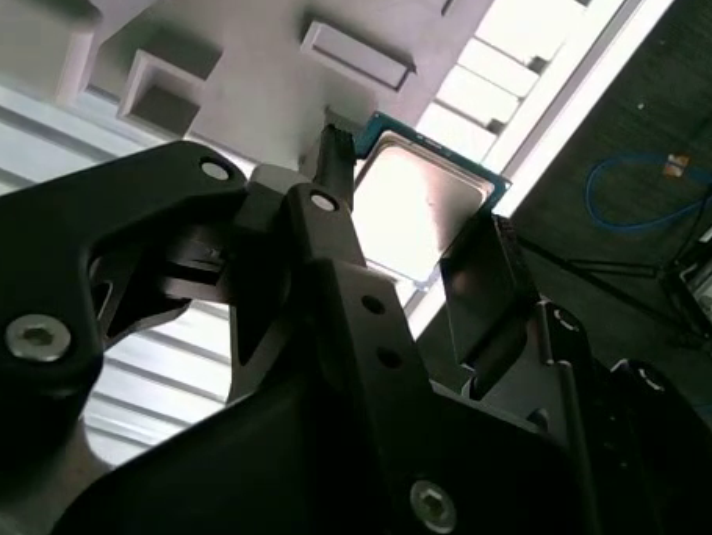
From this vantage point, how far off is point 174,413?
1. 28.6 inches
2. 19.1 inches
2
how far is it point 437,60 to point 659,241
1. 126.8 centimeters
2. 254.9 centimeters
1
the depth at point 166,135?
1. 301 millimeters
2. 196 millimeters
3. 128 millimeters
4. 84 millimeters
1
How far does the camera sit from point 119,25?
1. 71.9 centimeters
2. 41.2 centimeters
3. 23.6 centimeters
3
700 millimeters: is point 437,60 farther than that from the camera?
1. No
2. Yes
1
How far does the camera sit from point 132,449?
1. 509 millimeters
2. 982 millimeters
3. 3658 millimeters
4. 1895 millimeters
1
